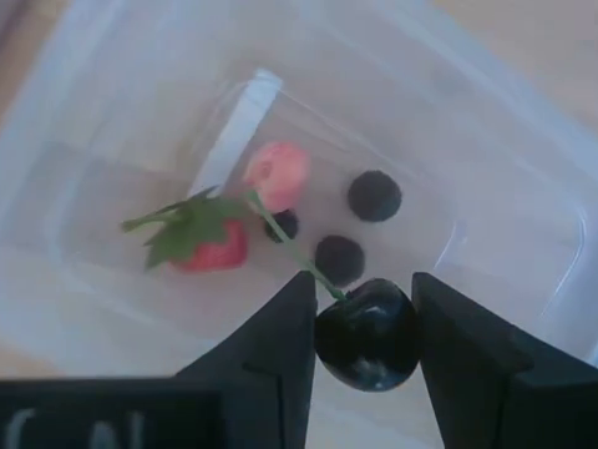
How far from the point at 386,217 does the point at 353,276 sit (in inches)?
1.22

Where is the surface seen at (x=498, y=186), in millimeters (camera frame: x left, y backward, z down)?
(-98, -190, -19)

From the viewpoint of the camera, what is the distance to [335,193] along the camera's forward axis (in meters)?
0.19

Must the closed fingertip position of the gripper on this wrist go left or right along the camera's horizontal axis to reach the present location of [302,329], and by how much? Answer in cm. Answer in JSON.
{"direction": "left", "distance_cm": 2.0}

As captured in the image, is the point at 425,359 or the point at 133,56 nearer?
the point at 425,359

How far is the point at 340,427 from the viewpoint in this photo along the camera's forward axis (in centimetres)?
20.4

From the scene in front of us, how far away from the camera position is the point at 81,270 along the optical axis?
7.37 inches

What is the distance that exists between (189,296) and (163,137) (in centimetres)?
7.1

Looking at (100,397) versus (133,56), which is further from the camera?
(133,56)

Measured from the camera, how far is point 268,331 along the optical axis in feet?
0.23

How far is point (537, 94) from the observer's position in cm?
18.4

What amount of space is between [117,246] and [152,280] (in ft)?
0.07

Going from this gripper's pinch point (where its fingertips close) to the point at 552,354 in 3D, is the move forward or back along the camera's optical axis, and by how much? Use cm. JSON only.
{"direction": "back", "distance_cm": 4.7}

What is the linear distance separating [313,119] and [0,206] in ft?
0.45

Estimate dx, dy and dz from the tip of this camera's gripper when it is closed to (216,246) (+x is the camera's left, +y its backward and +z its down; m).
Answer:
(0.053, -0.058, -0.010)

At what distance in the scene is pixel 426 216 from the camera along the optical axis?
0.626 feet

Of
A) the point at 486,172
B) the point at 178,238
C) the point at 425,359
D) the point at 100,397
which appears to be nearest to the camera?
the point at 100,397

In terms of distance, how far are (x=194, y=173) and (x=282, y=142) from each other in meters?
0.04

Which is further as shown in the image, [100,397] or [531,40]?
[531,40]

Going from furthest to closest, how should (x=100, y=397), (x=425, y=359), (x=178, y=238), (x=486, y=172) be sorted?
1. (x=486, y=172)
2. (x=178, y=238)
3. (x=425, y=359)
4. (x=100, y=397)

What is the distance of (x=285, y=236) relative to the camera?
0.592 feet

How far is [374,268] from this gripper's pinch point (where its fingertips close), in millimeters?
87

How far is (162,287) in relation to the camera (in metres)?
0.19

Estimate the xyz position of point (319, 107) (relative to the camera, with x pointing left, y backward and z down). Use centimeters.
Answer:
(-0.9, -18.1, -5.2)

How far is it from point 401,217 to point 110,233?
0.13m

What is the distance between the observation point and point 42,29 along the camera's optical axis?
17.1 centimetres

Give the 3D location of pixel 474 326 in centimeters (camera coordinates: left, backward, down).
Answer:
(-3.2, -7.1, 1.8)
